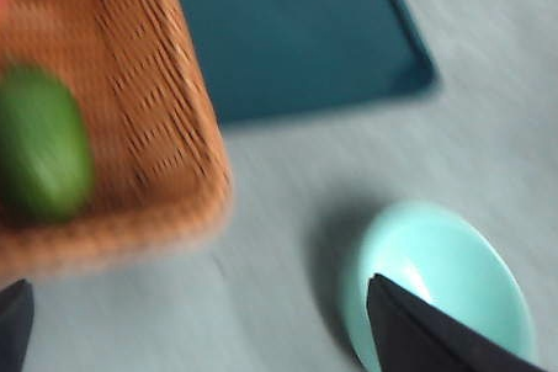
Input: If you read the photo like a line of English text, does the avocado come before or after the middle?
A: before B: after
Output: A: before
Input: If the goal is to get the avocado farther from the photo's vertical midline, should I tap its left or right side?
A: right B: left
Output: A: right
